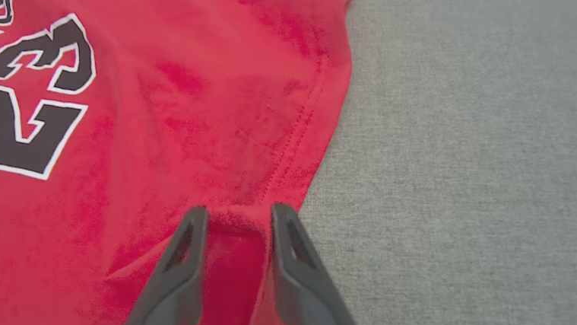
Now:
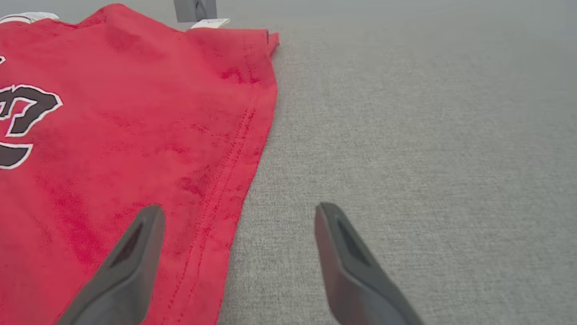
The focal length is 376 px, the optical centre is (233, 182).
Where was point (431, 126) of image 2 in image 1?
[522, 157]
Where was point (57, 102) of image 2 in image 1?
moved
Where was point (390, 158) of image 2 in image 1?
[458, 214]
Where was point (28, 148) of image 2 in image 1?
moved
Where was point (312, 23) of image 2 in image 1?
out of view
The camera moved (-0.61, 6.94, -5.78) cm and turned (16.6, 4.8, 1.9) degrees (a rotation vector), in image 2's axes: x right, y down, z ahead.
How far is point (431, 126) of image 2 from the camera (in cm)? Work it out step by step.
Match in image 1: (522, 157)
Lens distortion: small
Corrected for the turn = (522, 157) rotated by (-16.6, -4.8, -1.9) degrees = (480, 257)
Disparity in y = 257 - 126 = 131 px
Pixels from centre = 257 - 182 = 75 px
Depth = (focal length * move down - pixels from centre * move ahead) / disparity = (376 * 6.94 - 75 * (-5.78)) / 131 = (2609.44 - (-433.5)) / 131 = 3042.94 / 131 = 23.2 cm
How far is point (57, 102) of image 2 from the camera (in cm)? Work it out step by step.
Match in image 1: it moved, so can't triangulate
Depth ~ 24.7 cm
